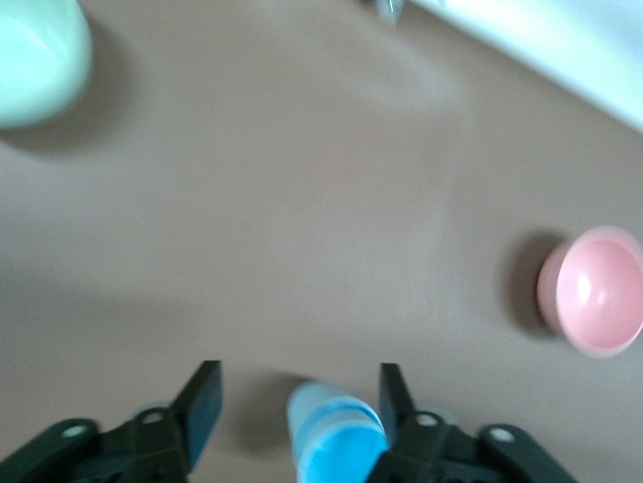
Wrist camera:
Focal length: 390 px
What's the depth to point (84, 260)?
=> 13in from the camera.
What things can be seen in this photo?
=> A pink bowl, blue cups, part of a pale green rounded dish, part of a white object and black gripper fingers are in view.
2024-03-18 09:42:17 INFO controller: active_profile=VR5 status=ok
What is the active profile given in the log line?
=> VR5
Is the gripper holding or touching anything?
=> It doesn't appear to be holding anything, though something blue sits between its fingers.
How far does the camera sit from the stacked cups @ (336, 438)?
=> Looks like 11in.
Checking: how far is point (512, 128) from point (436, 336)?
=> Around 10in, point to point.
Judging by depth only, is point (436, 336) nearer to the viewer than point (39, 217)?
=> No.
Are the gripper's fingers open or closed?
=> The fingers are open, with a gap between them.
